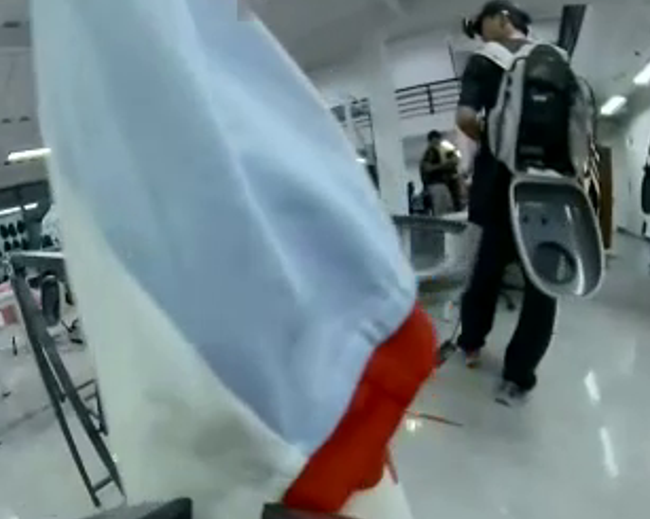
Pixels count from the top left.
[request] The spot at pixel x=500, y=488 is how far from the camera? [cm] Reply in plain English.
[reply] The estimated depth of the spot at pixel x=500, y=488 from the camera is 87 cm.
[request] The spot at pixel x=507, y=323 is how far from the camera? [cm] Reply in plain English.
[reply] The estimated depth of the spot at pixel x=507, y=323 from the camera is 235 cm.
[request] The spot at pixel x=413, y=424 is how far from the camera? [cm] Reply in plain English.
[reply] The estimated depth of the spot at pixel x=413, y=424 from the camera is 125 cm.
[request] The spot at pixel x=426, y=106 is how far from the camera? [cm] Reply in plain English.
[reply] The estimated depth of the spot at pixel x=426, y=106 from the camera is 869 cm.
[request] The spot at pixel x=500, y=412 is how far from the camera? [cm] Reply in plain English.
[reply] The estimated depth of the spot at pixel x=500, y=412 from the camera is 130 cm.
